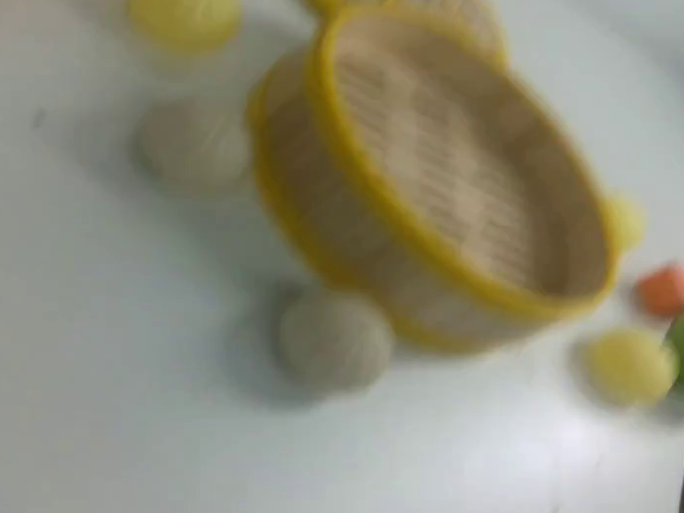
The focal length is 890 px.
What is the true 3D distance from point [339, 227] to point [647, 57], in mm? 766
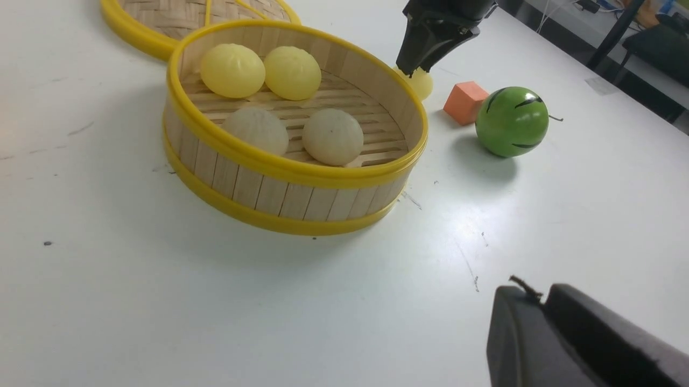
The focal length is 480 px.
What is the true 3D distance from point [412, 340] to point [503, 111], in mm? 285
